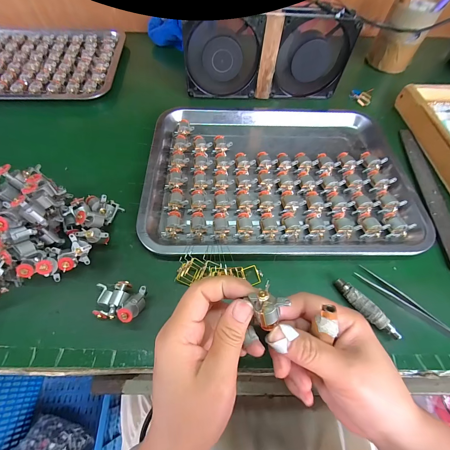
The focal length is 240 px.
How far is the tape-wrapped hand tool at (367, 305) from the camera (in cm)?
24.7
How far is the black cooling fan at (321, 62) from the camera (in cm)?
40.9
